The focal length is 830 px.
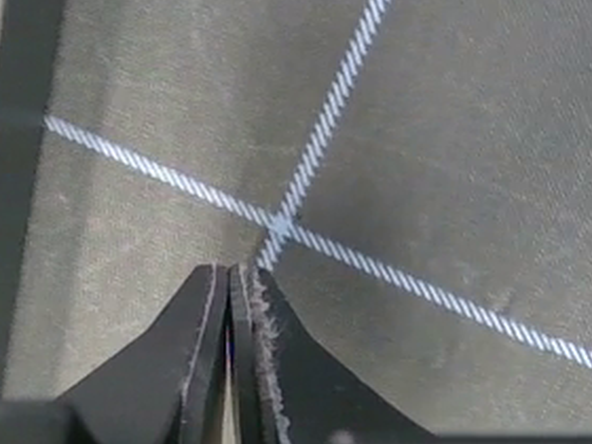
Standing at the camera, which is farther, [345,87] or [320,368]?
[345,87]

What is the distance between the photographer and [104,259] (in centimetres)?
16.6

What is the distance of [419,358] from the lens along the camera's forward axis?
162mm

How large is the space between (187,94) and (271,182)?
0.023m

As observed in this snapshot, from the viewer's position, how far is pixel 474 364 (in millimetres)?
161

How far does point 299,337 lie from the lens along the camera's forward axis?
0.107 m

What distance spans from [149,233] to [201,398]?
73mm

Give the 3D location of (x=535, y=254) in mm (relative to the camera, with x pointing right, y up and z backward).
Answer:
(43, -6, -154)

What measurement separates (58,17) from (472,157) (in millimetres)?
82

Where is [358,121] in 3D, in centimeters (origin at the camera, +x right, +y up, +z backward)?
(1.1, 1.9, -15.3)

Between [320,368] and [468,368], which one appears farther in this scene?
[468,368]

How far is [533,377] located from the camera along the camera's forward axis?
0.160m

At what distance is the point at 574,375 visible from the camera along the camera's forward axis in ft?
0.520

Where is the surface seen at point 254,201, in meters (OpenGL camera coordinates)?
(-0.008, 0.004, -0.159)

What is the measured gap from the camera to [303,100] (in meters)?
0.153

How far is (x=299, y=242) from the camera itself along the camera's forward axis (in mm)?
160

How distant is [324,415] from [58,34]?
104 mm

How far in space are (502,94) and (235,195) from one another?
52 mm

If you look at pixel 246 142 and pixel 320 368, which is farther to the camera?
pixel 246 142

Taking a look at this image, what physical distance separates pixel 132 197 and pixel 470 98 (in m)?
0.067

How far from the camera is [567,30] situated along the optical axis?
14.5cm
